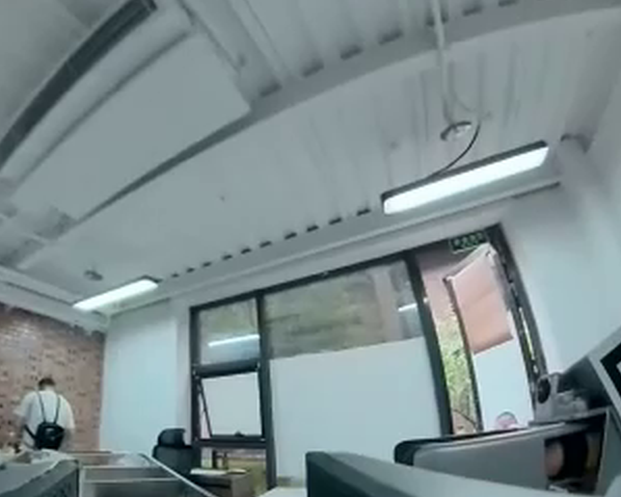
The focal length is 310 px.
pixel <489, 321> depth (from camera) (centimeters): 327
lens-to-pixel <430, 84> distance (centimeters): 209
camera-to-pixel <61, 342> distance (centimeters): 306
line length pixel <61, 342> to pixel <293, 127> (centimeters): 378
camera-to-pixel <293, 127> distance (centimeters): 218
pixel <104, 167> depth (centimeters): 154
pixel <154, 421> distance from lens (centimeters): 313
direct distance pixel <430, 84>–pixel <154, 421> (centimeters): 428
